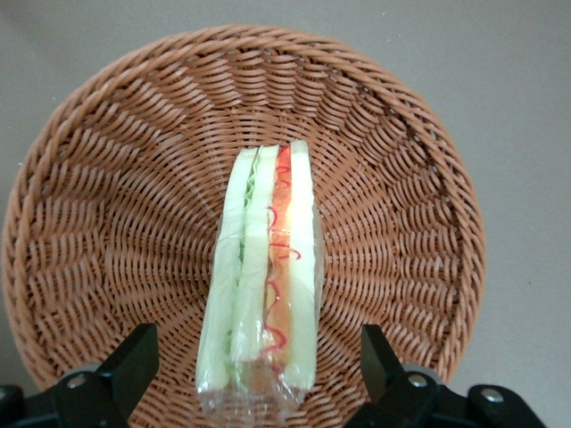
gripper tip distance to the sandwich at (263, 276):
0.027 meters
